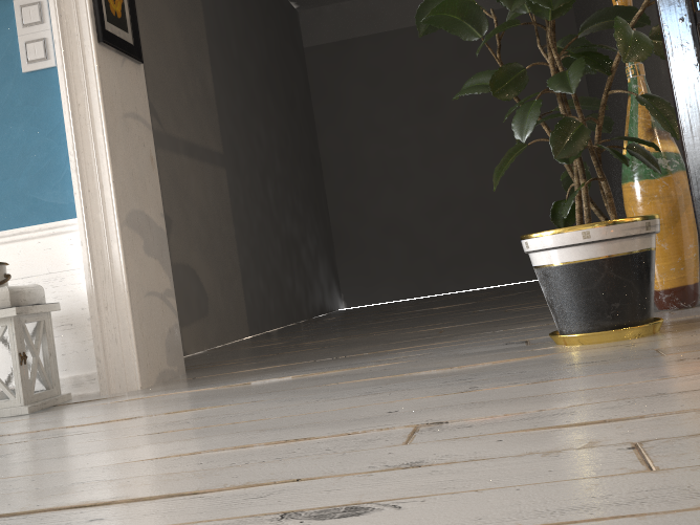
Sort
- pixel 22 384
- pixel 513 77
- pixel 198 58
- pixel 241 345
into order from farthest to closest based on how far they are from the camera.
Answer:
pixel 198 58
pixel 241 345
pixel 22 384
pixel 513 77

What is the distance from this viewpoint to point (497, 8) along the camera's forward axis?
881cm

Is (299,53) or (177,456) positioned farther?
(299,53)

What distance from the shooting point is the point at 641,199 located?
291 centimetres

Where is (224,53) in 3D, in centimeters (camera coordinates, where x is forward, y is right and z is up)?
(628, -86, 143)

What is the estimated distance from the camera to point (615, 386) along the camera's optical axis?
159cm

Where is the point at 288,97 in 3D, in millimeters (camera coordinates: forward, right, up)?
(8088, -539, 1448)

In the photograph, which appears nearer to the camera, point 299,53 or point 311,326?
point 311,326

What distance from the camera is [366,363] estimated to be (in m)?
2.73

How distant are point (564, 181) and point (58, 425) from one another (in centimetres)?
151

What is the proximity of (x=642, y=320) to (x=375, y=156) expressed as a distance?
6.81m

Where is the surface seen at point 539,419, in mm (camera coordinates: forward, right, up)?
(1384, 279, -231)

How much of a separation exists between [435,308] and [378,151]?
343 centimetres

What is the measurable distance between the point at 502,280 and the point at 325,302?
1.76 metres

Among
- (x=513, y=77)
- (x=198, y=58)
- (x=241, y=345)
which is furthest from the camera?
(x=198, y=58)

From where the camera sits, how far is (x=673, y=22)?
1874mm

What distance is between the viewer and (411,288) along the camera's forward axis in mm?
8969

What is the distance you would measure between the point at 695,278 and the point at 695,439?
6.37 feet

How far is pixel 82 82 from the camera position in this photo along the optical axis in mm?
3093

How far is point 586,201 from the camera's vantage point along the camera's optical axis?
240cm

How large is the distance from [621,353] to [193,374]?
1.78 metres

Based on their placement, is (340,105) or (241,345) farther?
(340,105)

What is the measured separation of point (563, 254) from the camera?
2.31 meters
